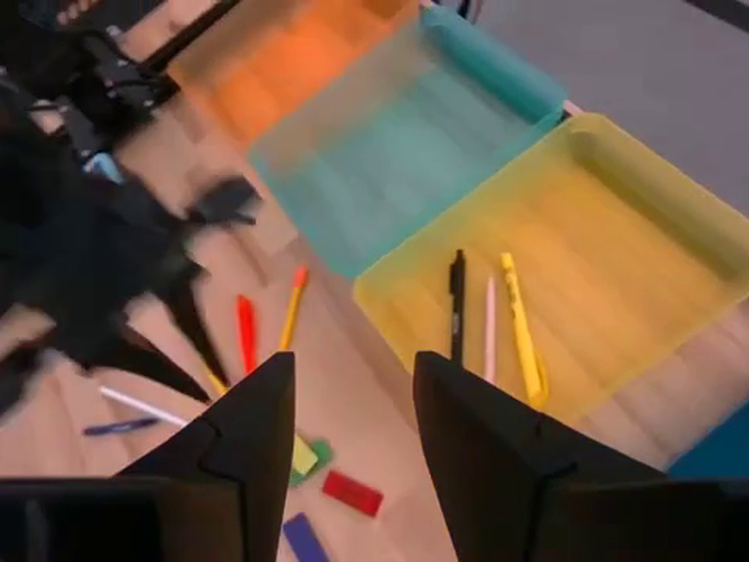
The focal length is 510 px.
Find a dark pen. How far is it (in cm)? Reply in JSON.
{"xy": [459, 263], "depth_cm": 46.4}
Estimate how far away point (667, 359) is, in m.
0.393
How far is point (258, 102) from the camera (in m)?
0.632
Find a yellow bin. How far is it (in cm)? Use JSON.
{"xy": [638, 255], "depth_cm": 42.5}
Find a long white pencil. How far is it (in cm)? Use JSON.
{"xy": [119, 397], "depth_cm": 53.3}
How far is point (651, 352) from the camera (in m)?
0.397
